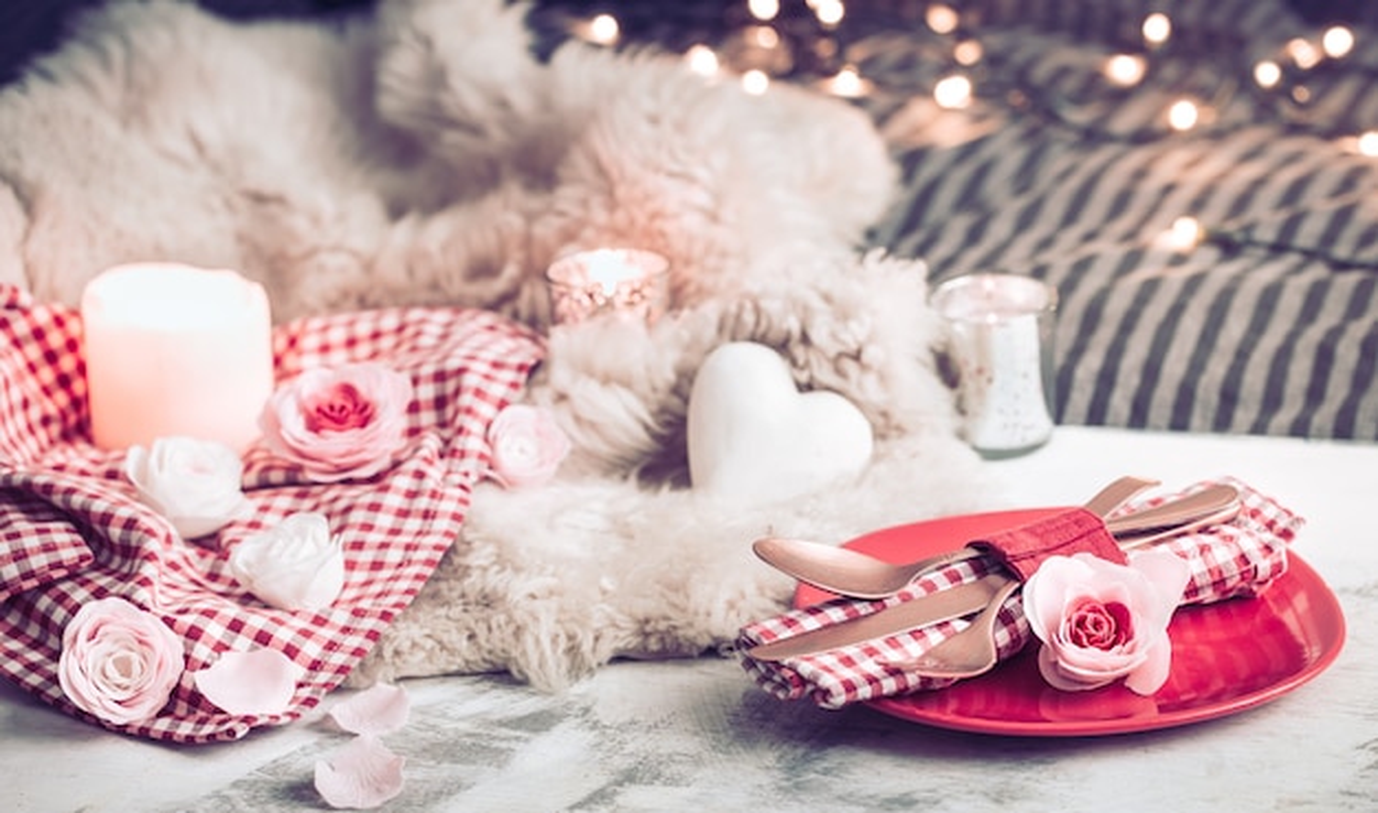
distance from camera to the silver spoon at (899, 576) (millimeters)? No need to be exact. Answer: 960
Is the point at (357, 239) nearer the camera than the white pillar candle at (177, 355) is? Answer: No
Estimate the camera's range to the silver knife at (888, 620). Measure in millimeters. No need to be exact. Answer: 935
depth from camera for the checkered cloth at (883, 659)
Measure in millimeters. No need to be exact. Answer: 919
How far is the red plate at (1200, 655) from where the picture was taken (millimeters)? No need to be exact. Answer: 946
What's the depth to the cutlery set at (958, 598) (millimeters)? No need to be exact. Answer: 942
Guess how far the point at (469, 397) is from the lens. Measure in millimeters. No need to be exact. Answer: 1145
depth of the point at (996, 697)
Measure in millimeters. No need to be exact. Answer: 927
